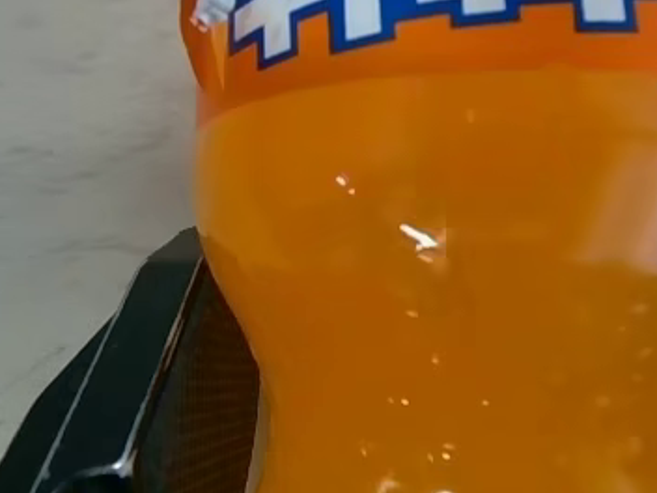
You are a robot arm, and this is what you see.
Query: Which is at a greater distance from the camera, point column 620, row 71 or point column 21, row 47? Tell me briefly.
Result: Point column 21, row 47, it's more distant.
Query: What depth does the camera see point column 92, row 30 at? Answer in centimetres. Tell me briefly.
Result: 10.9 centimetres, roughly.
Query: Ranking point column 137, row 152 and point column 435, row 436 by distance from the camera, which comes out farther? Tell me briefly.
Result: Point column 137, row 152 is deeper.
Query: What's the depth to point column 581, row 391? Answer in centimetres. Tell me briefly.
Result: Approximately 6.0 centimetres.
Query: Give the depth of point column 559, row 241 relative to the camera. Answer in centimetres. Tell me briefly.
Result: Roughly 5.8 centimetres from the viewpoint.
